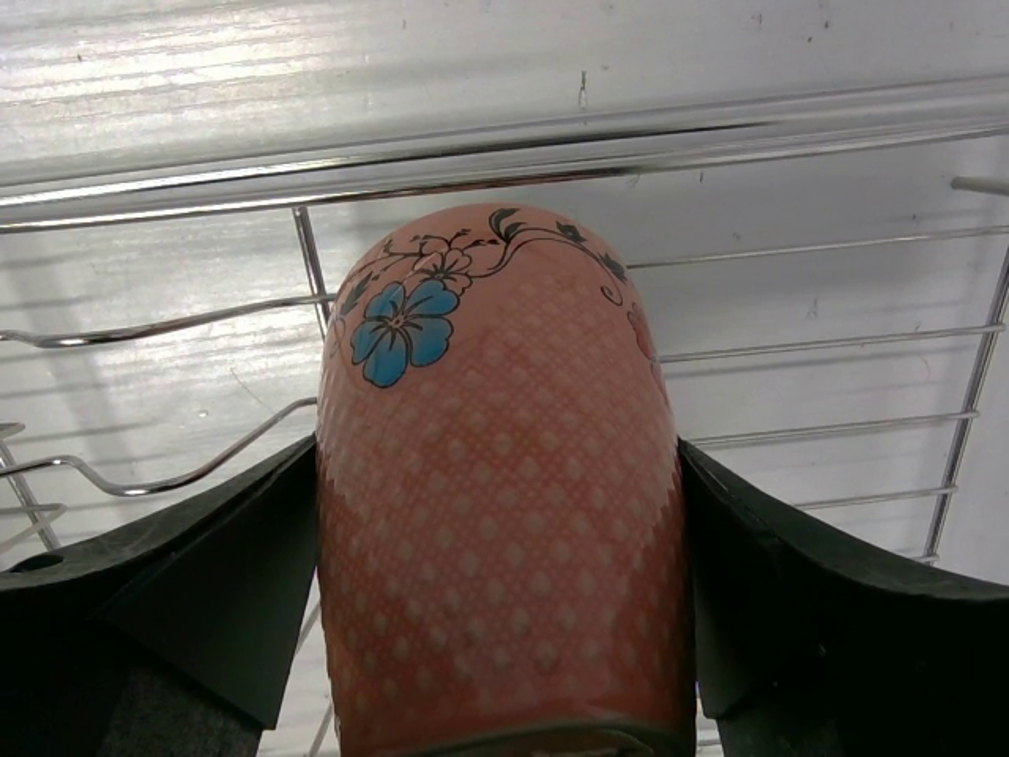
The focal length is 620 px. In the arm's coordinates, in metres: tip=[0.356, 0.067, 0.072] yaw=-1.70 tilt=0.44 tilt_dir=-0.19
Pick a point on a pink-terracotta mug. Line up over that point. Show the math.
Pink-terracotta mug: pixel (506, 582)
Going straight down, the gripper lands at: (498, 351)
Offset right in the picture ≈ 0.003 m
Offset up in the picture ≈ 0.018 m (measured parallel to the ground, though from here the point appears below the landing spot)
Picture right, in the arm's axes = (cos(yaw), sin(yaw)) = (cos(-1.70), sin(-1.70)) = (-0.129, -0.992)
Picture up, in the arm's axes = (-sin(yaw), cos(yaw)) = (0.992, -0.129)
Move = offset right · picture right + offset up · picture up = 0.003 · (-0.129, -0.992) + 0.018 · (0.992, -0.129) = (0.017, -0.005) m
Goal = tip + move = (0.356, 0.067) + (0.017, -0.005) = (0.373, 0.062) m
Length of the move = √(0.017² + (-0.005)²) = 0.018 m
Already lined up (within 0.02 m)? 0.018 < 0.02, so yes
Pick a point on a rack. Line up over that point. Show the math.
Rack: pixel (656, 141)
Going straight down, the gripper lands at: (498, 351)
Offset right in the picture ≈ 0.047 m
Offset up in the picture ≈ 0.066 m
Picture right, in the arm's axes = (cos(yaw), sin(yaw)) = (cos(-1.70), sin(-1.70)) = (-0.129, -0.992)
Picture up, in the arm's axes = (-sin(yaw), cos(yaw)) = (0.992, -0.129)
Move = offset right · picture right + offset up · picture up = 0.047 · (-0.129, -0.992) + 0.066 · (0.992, -0.129) = (0.059, -0.055) m
Goal = tip + move = (0.356, 0.067) + (0.059, -0.055) = (0.415, 0.012) m
Length of the move = √(0.059² + (-0.055)²) = 0.081 m
Already lined up (within 0.02 m)? 0.081 ≥ 0.02, so no
